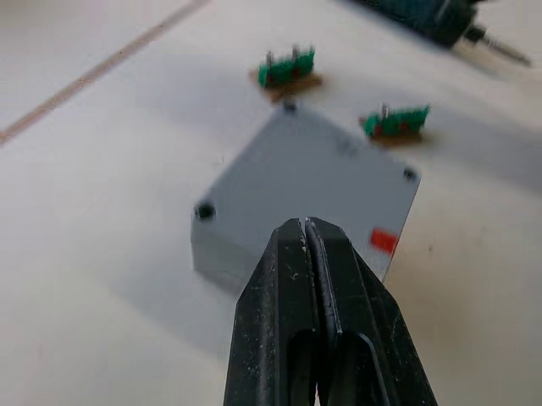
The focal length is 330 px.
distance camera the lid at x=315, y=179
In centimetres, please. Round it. 14
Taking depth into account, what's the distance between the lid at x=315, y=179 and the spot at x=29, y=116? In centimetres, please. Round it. 17
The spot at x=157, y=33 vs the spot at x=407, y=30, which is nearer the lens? spot at x=157, y=33
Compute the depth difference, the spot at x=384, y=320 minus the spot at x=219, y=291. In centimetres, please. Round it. -10
